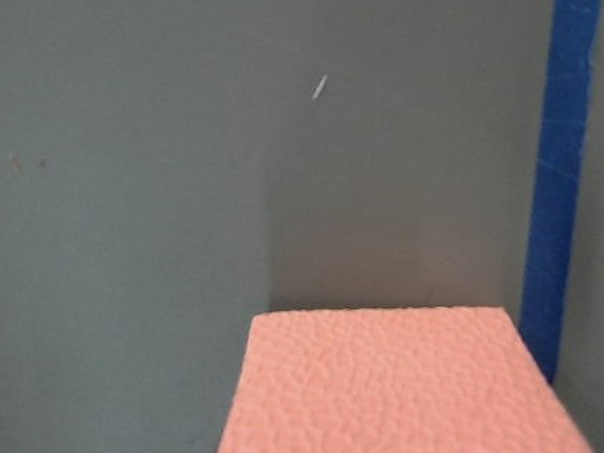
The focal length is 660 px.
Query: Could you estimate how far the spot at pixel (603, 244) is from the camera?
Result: Approximately 14.9 centimeters
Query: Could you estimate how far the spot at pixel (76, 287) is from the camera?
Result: Approximately 16.9 centimeters
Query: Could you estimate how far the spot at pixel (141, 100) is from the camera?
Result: Approximately 15.6 centimeters
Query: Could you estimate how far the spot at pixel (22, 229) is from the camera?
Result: Approximately 16.8 centimeters
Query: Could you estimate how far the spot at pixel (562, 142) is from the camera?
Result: Approximately 14.5 centimeters
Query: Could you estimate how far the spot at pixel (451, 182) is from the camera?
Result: Approximately 15.0 centimeters
